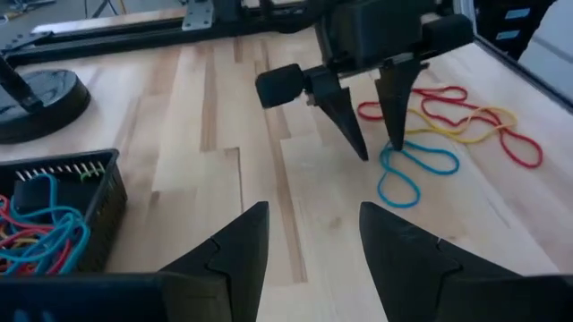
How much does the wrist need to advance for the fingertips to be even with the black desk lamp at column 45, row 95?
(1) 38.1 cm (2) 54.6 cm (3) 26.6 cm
(3)
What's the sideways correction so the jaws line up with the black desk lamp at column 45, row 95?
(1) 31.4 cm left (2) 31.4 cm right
(1)
